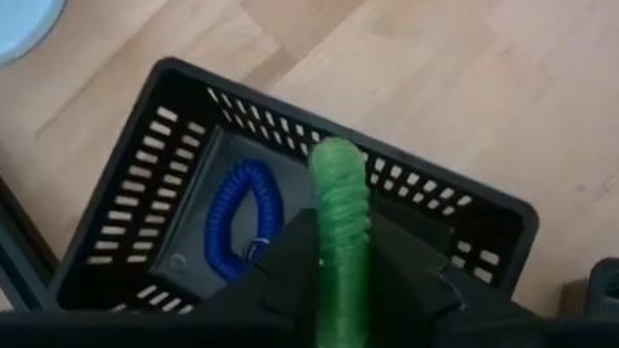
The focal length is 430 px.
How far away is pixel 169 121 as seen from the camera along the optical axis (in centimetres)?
18.5

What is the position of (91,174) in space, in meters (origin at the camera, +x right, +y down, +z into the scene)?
(-0.118, 0.000, 0.228)

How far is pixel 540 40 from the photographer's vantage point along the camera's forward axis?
0.205 m

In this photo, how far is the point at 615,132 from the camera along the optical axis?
0.197m

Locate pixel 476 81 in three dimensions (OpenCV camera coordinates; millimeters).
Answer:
(80, -45, 207)

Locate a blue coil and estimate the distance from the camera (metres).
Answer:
(234, 216), 0.210 metres

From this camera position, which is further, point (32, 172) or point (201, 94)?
point (32, 172)

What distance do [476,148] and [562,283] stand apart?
7.0 centimetres

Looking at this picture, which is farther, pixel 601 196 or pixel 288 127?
pixel 601 196

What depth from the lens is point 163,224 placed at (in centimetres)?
21.0

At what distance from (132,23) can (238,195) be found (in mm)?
118

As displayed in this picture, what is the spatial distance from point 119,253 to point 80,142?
79 mm

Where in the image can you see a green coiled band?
(337, 244)

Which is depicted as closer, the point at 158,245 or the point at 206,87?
the point at 206,87

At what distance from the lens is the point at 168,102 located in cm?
17.8

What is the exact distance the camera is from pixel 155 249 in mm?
211

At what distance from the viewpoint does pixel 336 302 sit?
91 millimetres

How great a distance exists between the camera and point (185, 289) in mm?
211

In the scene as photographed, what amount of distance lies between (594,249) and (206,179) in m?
0.182
